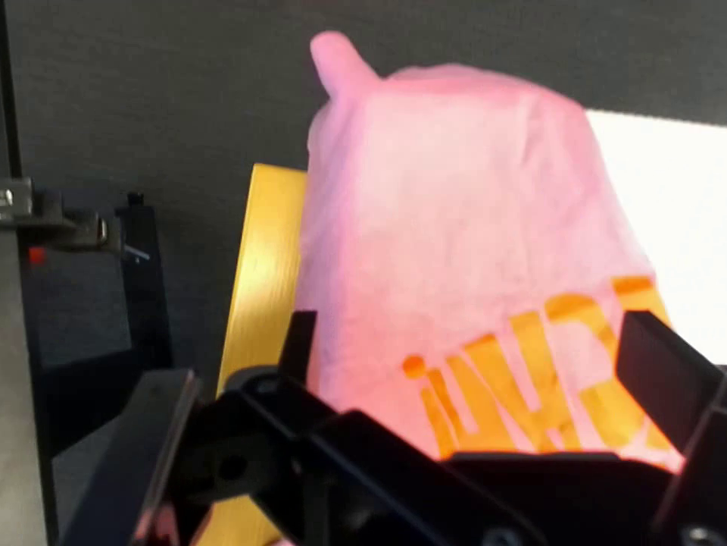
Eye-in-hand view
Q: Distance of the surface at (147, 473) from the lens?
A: 0.09 m.
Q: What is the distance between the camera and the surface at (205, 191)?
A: 1.12 m.
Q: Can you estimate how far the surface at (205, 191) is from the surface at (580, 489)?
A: 1.11 m.
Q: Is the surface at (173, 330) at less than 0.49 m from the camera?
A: Nope.
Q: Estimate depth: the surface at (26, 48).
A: 1.08 m.
